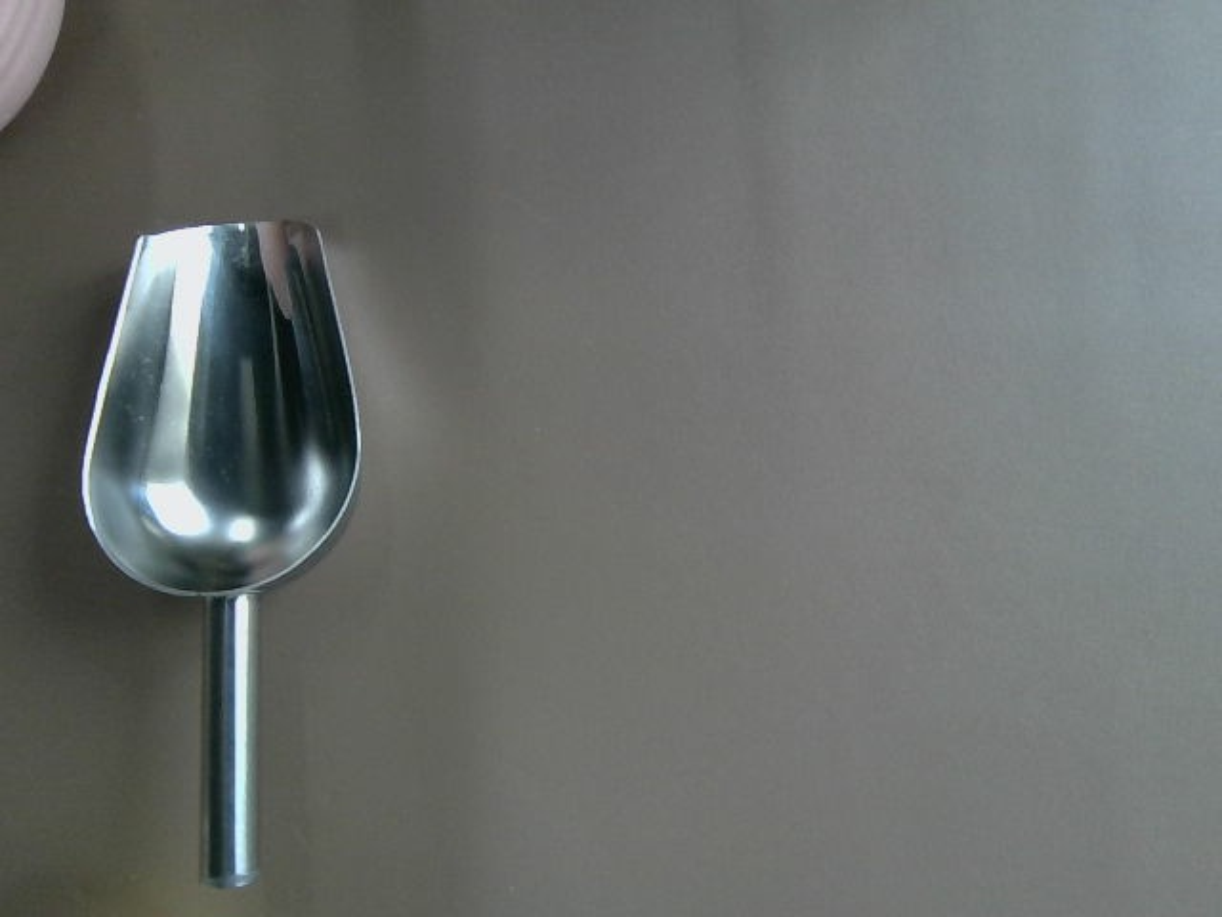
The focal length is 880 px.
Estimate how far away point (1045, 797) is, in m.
0.34
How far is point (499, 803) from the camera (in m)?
0.34
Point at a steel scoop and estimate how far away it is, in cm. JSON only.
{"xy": [222, 453], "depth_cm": 32.6}
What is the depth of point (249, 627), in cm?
31.1
